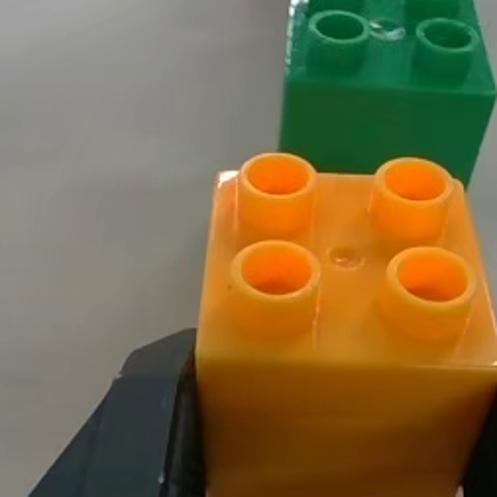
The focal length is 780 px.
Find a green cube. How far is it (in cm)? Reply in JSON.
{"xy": [386, 61], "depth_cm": 12.2}
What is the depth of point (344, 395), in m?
0.082
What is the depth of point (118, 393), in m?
0.078
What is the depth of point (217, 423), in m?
0.086
